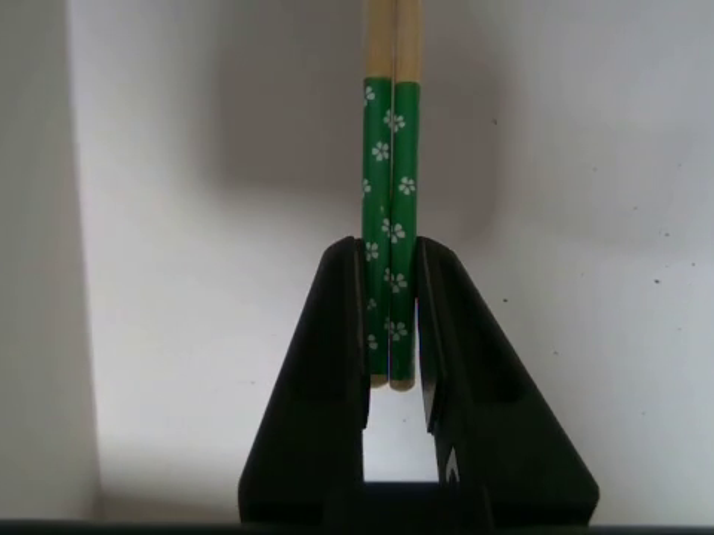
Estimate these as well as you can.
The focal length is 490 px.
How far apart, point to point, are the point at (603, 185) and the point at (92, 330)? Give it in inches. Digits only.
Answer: 6.9
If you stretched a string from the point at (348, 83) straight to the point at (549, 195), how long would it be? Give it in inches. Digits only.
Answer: 2.7
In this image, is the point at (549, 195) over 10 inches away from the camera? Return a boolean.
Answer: false
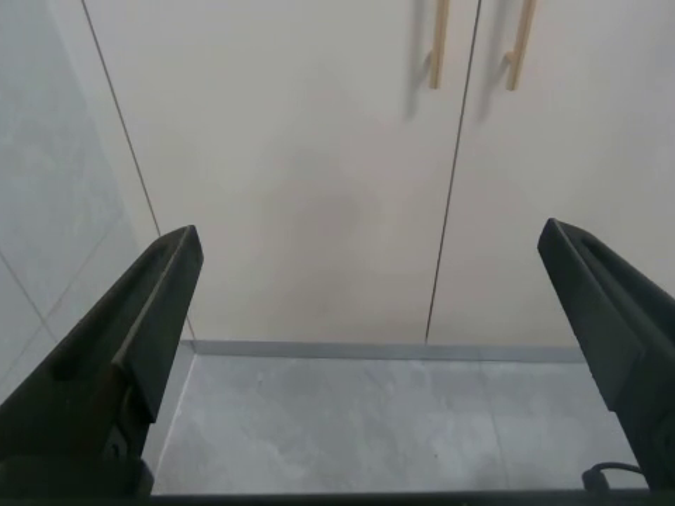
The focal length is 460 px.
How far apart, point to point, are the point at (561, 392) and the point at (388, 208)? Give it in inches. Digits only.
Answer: 19.5
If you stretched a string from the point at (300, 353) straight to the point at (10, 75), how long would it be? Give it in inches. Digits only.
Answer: 22.9
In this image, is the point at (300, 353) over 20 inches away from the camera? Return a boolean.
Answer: true
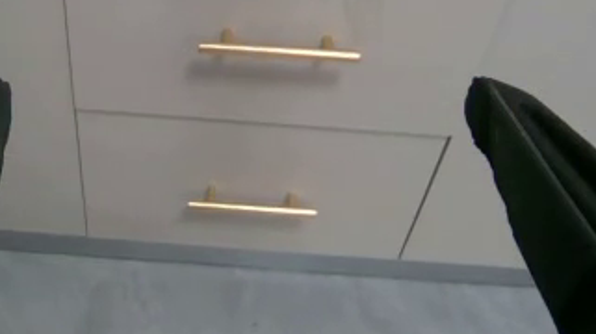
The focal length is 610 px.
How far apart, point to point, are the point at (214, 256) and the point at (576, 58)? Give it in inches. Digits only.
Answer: 19.1
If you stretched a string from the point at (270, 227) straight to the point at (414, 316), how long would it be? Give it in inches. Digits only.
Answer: 8.3
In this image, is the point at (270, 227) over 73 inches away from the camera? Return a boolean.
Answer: false
